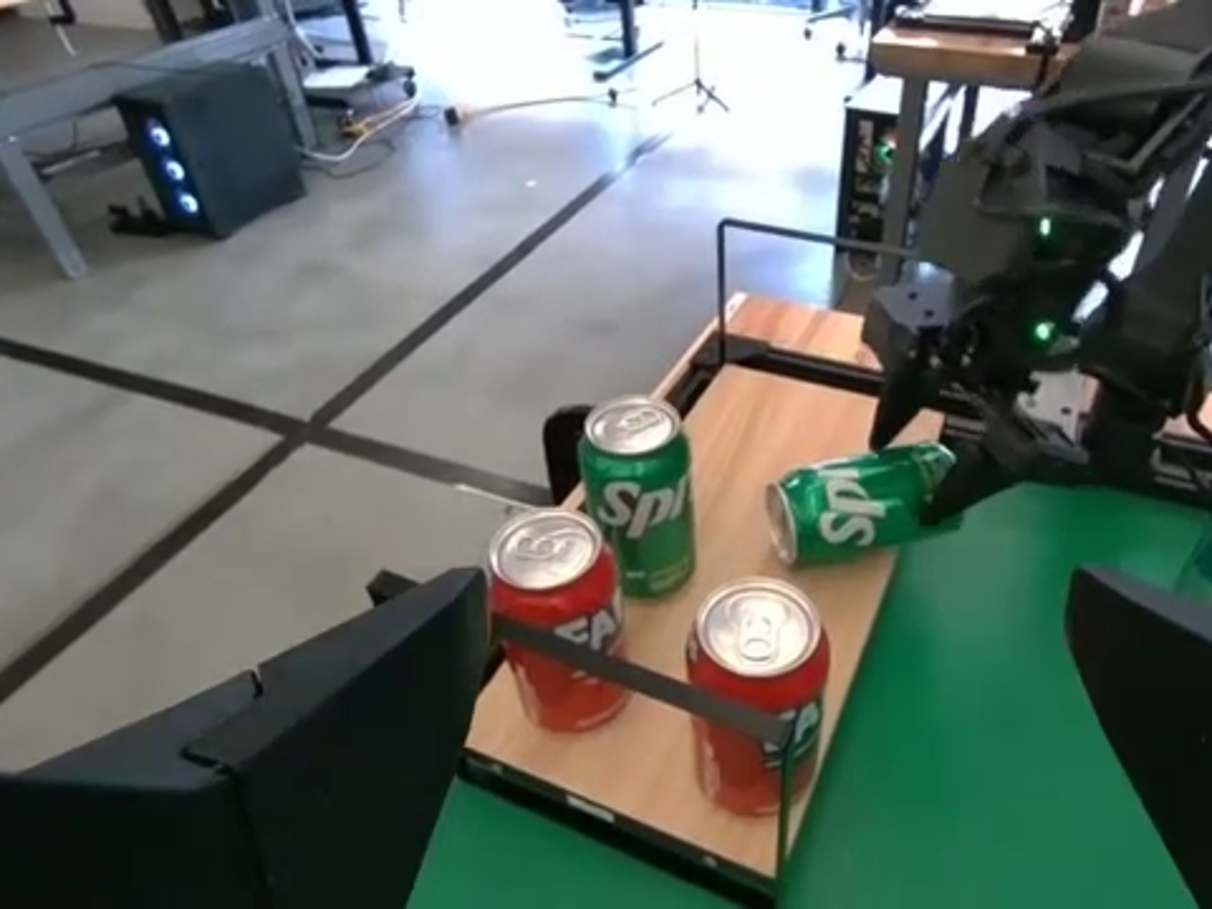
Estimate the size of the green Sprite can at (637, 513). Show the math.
Physical span ~ 12.9 cm
Edges: (632, 397), (641, 596)
Apparent span = sqrt((641 - 632)**2 + (596 - 397)**2) = 199 px
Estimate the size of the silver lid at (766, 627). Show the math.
Physical span ~ 5.3 cm
Edges: (698, 627), (819, 627)
Apparent span = 819 - 698 = 121 px
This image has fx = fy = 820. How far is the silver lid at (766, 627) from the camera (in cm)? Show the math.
Depth = focal length * physical span / apparent span = 820 * 5.3 / 121 = 35.9 cm
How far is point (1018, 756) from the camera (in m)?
0.50
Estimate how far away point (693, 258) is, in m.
2.91
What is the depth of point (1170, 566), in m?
0.62
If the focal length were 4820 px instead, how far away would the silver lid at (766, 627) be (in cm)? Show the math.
Depth = focal length * physical span / apparent span = 4820 * 5.3 / 121 = 211.1 cm
